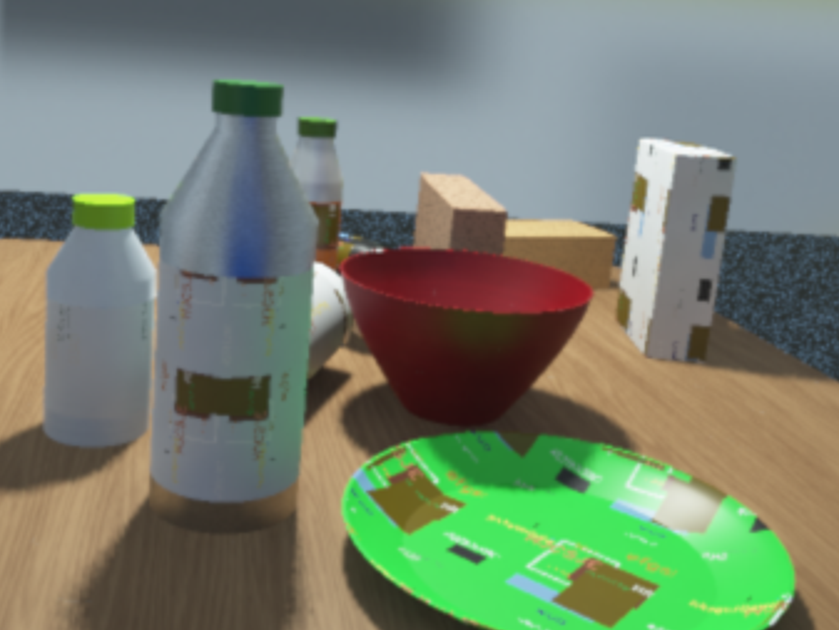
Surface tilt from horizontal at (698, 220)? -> 90°
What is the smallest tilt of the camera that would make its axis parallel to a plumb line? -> 74°
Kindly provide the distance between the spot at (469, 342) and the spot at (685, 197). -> 0.265 meters
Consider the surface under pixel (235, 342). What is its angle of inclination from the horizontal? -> 90°
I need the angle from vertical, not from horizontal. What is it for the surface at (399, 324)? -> 21°
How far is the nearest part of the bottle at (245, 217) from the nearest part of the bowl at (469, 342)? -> 0.073 meters
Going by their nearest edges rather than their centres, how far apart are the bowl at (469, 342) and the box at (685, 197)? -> 0.127 meters
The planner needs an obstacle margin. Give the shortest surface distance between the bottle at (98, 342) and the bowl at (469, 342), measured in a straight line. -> 0.105 meters
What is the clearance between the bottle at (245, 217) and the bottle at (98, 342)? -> 0.043 meters
